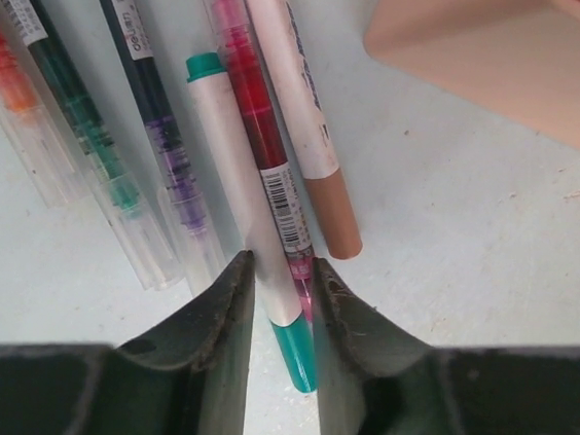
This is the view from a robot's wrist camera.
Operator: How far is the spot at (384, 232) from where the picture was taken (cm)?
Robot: 16.2 cm.
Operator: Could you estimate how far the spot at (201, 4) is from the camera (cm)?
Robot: 13.3 cm.
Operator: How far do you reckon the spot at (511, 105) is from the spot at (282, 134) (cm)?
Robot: 7.1 cm.
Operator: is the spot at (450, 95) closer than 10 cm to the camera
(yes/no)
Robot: No.
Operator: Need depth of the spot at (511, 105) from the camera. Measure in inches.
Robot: 5.3 in.
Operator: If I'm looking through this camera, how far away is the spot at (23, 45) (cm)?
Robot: 13.1 cm.
